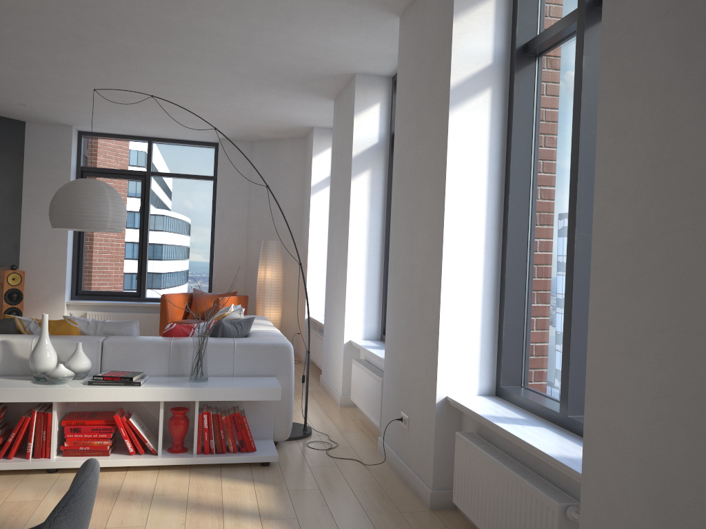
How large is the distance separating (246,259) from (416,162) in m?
5.51

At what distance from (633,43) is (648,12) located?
90mm

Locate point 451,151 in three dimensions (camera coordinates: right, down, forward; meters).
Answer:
(0.53, -0.60, 3.25)

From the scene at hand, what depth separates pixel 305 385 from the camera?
6.36m

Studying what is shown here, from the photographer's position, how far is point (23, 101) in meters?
7.09

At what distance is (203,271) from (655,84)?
26.6 ft

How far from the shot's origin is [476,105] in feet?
10.8

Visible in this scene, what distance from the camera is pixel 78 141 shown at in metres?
8.67

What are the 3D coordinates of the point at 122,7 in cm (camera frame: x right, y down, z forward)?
(-161, -179, 427)

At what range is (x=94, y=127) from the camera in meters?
8.40

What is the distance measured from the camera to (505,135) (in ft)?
10.9

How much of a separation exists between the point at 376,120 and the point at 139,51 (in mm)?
2111

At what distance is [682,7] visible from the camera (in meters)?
1.63

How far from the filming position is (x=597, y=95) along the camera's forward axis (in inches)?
105

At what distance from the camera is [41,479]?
341 centimetres

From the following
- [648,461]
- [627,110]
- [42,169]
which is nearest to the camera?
[648,461]

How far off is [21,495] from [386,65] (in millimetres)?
4101

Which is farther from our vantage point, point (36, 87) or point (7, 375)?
point (36, 87)

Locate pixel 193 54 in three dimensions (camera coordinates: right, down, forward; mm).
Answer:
(-1351, -1783, 5174)

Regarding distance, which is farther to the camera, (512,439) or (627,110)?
(512,439)

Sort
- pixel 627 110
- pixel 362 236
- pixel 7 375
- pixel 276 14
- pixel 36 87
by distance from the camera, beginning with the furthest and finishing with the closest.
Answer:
pixel 36 87, pixel 362 236, pixel 276 14, pixel 7 375, pixel 627 110

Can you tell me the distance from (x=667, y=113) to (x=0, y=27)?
16.3ft

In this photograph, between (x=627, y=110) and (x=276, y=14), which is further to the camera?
(x=276, y=14)
